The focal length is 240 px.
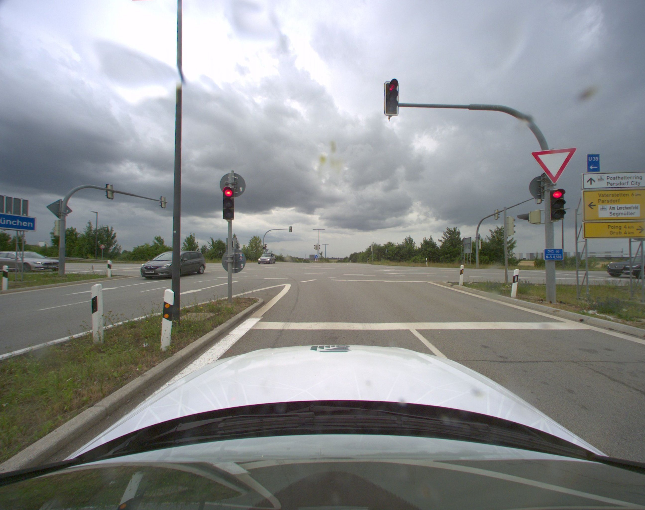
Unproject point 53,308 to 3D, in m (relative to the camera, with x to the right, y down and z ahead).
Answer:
(-7.90, 1.56, 6.96)

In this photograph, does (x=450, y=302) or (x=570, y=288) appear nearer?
(x=450, y=302)

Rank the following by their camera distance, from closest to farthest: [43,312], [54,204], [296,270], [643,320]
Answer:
[643,320] < [43,312] < [54,204] < [296,270]

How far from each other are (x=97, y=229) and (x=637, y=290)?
57608 mm

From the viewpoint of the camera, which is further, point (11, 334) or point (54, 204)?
point (54, 204)

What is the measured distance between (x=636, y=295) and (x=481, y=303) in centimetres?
788

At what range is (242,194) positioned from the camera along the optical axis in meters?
7.55

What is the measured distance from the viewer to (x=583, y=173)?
8585mm

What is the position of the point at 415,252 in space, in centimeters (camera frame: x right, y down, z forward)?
(1661, -12, 4545)

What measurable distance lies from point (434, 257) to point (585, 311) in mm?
39043

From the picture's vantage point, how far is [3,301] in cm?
802

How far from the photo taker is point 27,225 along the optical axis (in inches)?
497

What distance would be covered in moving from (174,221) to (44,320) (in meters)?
4.98

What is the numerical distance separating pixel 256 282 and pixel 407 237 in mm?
40064

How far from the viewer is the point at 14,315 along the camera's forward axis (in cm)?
621

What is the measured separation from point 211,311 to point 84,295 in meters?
7.10

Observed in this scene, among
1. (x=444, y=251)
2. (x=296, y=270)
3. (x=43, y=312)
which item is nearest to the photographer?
(x=43, y=312)

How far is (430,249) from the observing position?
1690 inches

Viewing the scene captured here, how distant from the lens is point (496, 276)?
673 inches

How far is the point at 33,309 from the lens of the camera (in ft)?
22.7

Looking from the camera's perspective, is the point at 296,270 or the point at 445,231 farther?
the point at 445,231

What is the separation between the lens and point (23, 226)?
12.4 metres

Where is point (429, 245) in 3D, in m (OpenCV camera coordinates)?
(18.88, -1.53, 44.63)
